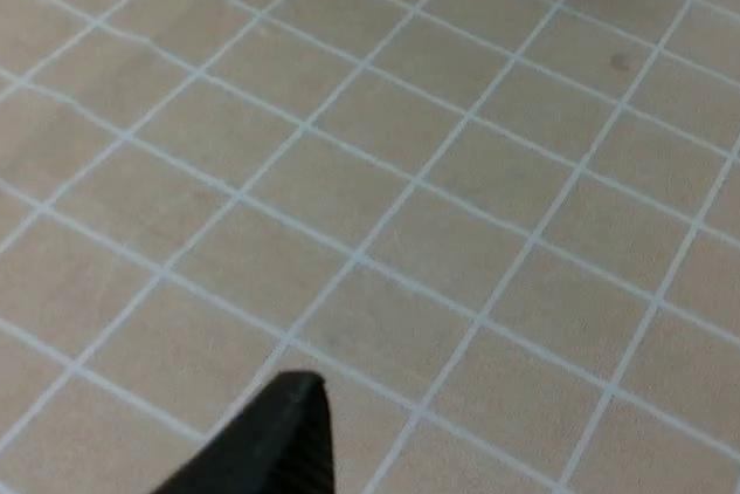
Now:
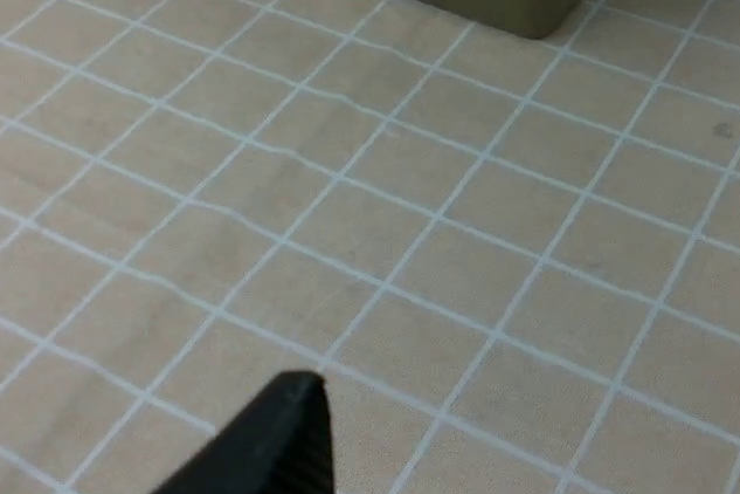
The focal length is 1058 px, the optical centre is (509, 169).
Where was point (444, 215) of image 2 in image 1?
[313, 125]
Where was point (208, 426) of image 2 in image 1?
[23, 335]
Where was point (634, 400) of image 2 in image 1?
[498, 337]
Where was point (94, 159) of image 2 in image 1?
out of view
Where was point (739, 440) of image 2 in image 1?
[603, 385]
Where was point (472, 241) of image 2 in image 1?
[341, 155]
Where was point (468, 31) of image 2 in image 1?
out of view
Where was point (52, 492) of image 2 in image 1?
out of view
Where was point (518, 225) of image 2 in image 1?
[392, 142]
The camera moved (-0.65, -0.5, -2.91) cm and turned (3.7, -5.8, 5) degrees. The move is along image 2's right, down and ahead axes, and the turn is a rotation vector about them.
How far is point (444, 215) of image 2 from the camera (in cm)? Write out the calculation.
Same point in image 1: (313, 125)
Lens distortion: small
Corrected for the turn = (313, 125) rotated by (-3.7, 5.8, -5) degrees = (422, 206)
Disparity in x = 422 - 444 = -22 px
Pixels from centre = 422 - 509 = -87 px
Depth = (focal length * move right - pixels from centre * move ahead) / disparity = (1058 * (-0.65) - (-87) * (-2.91)) / (-22) = (-687.7 - 253.17) / (-22) = -940.87 / (-22) = 42.8 cm
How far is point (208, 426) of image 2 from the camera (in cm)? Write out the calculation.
Same point in image 1: (23, 335)
Lens distortion: small
Corrected for the turn = (23, 335) rotated by (-3.7, 5.8, -5) degrees = (160, 434)
Disparity in x = 160 - 208 = -48 px
Pixels from centre = 160 - 509 = -349 px
Depth = (focal length * move right - pixels from centre * move ahead) / disparity = (1058 * (-0.65) - (-349) * (-2.91)) / (-48) = (-687.7 - 1015.59) / (-48) = -1703.29 / (-48) = 35.5 cm
